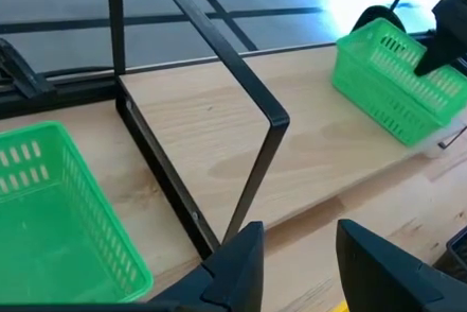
(1) How far must the fingertips go to be at the shelf board at (360, 138)? Reply in plain English.
Solution: Distance from the claw tips to the shelf board at (360, 138) is estimated at 11.7 inches.
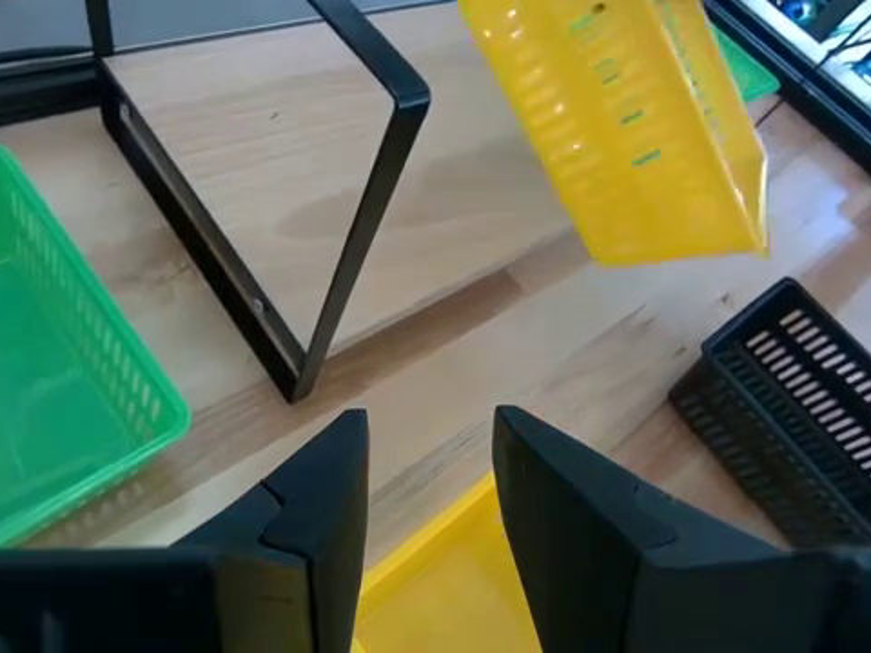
(2) How far must the fingertips go to be at the black basket at (824, 418)? Reply in plain English.
Solution: Distance from the claw tips to the black basket at (824, 418) is estimated at 15.0 inches.
